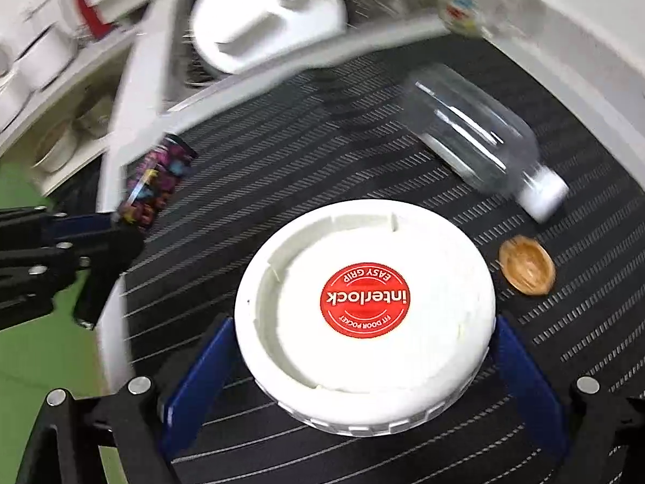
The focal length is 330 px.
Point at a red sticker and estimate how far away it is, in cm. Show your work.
Position in the image: (367, 299)
Endpoints: (320, 300), (410, 300)
Apparent span = 410 - 320 = 90 px
Physical span: about 3.2 cm
Distance = focal length * physical span / apparent span = 330 * 3.2 / 90 = 11.7 cm
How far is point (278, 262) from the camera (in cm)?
12.6
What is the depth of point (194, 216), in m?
0.254
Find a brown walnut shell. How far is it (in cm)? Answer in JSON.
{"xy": [526, 264], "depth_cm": 18.8}
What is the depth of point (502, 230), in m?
0.216
